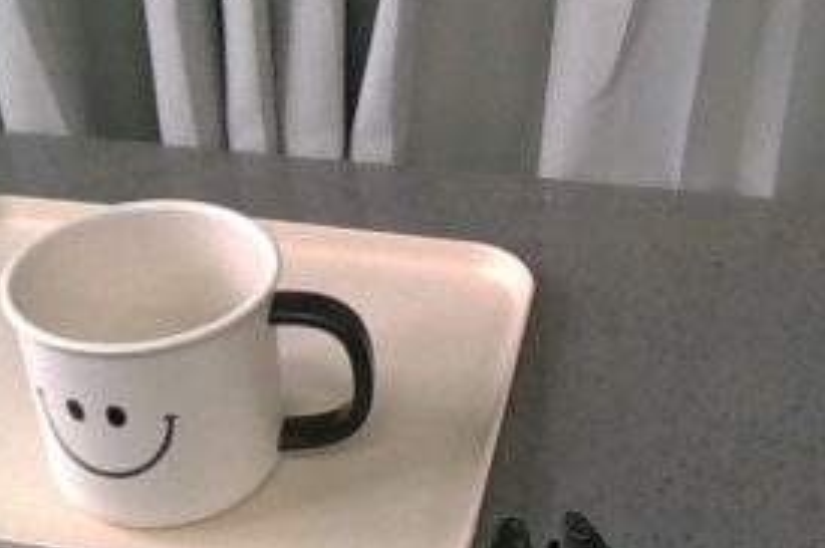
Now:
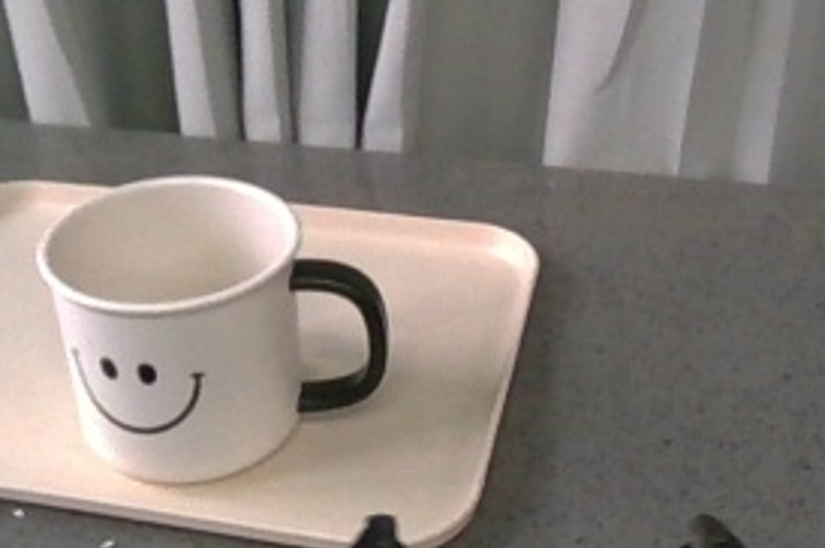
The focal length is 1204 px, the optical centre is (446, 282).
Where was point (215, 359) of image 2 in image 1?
[189, 401]
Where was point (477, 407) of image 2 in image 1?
[469, 443]
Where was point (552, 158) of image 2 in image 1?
[549, 170]
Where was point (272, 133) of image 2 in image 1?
[256, 143]
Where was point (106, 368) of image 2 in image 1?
[73, 411]
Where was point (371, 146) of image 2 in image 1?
[360, 156]
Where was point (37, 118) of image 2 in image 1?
[12, 127]
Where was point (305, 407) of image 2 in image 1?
[287, 446]
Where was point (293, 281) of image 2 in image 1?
[273, 315]
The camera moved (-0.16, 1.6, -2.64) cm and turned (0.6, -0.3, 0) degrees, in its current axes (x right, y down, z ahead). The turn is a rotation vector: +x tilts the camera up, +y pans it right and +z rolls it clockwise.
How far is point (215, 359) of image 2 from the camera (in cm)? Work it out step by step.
Same point in image 1: (189, 401)
Lens distortion: small
With the camera's turn undone = (189, 401) rotated by (-0.6, 0.3, 0) degrees = (195, 414)
Shift in y = 414 - 359 = 55 px
Pixels from centre = 414 - 282 = 132 px
Depth = (focal length × move down - pixels from centre × move ahead) / shift = (1204 × 1.6 - 132 × (-2.64)) / 55 = (1926.4 - (-348.48)) / 55 = 2274.88 / 55 = 41.4 cm
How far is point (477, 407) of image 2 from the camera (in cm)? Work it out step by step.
Same point in image 1: (469, 443)
Lens distortion: small
With the camera's turn undone = (469, 443) rotated by (-0.6, 0.3, 0) degrees = (475, 456)
Shift in y = 456 - 407 = 49 px
Pixels from centre = 456 - 282 = 174 px
Depth = (focal length × move down - pixels from centre × move ahead) / shift = (1204 × 1.6 - 174 × (-2.64)) / 49 = (1926.4 - (-459.36)) / 49 = 2385.76 / 49 = 48.7 cm
